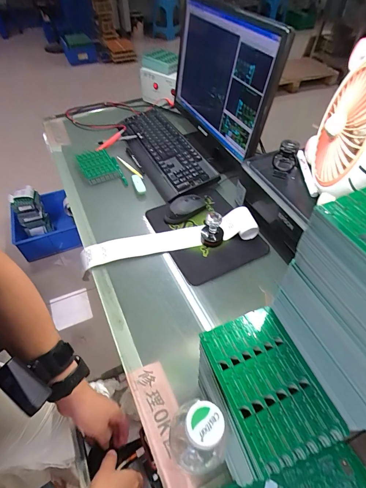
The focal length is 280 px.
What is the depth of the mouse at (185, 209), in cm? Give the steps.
Edge pixels: (165, 222), (203, 197)
Real span: about 11.2 cm
Span in pixels = sqrt((203 - 165)^2 + (222 - 197)^2) = 45 px
Depth = focal length * real span / span in pixels = 280 * 11.2 / 45 = 69.7 cm
